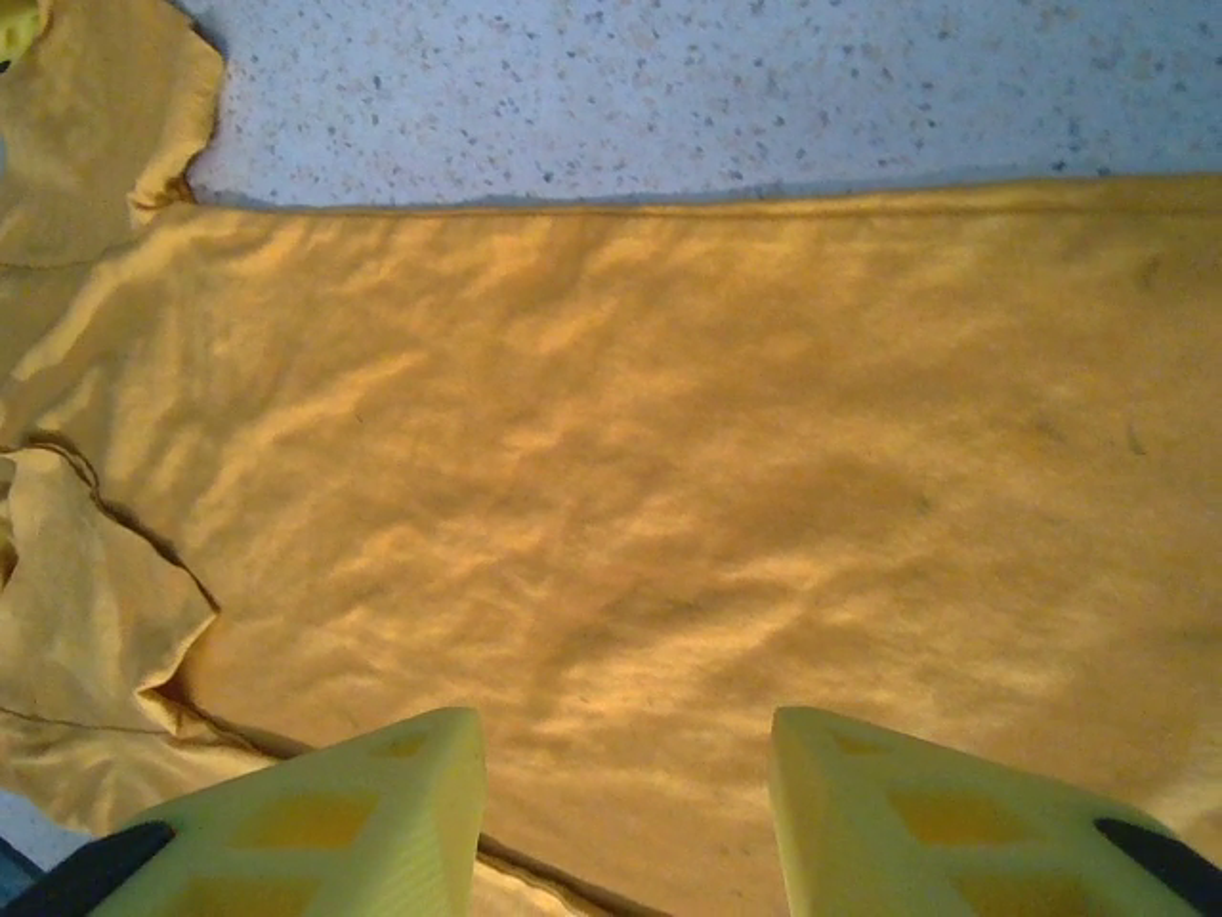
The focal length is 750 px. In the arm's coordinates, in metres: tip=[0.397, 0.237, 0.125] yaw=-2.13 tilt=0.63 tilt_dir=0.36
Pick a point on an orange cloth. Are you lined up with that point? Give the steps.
Orange cloth: pixel (621, 482)
Where the gripper would land, going straight down: (842, 568)
Offset right in the image ≈ -0.062 m
Offset up in the image ≈ 0.019 m
Image right, in the arm's axes = (cos(yaw), sin(yaw)) = (cos(-2.13), sin(-2.13)) = (-0.531, -0.848)
Image up, in the arm's axes = (-sin(yaw), cos(yaw)) = (0.848, -0.531)
Move = offset right · image right + offset up · image up = -0.062 · (-0.531, -0.848) + 0.019 · (0.848, -0.531) = (0.049, 0.042) m
Target = tip + move = (0.397, 0.237) + (0.049, 0.042) = (0.446, 0.279) m
Length of the move = √(0.049² + 0.042²) = 0.065 m
Lined up (within 0.02 m)? 0.065 ≥ 0.02, so no
